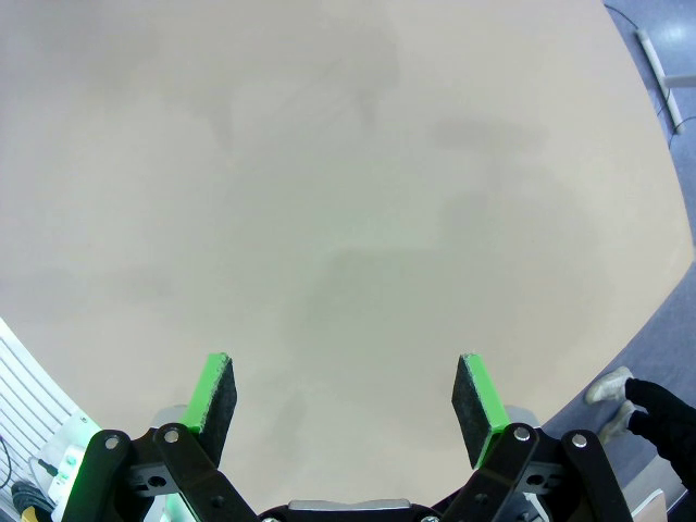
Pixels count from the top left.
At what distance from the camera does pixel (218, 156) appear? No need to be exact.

roughly 24 centimetres

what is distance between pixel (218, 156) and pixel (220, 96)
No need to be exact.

roughly 4 centimetres

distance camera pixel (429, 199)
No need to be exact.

roughly 27 centimetres

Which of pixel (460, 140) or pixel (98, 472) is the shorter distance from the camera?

pixel (98, 472)

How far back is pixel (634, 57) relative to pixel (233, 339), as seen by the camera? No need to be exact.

roughly 89 centimetres

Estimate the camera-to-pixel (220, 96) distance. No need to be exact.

roughly 23 centimetres

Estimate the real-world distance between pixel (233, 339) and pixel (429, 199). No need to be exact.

roughly 17 centimetres

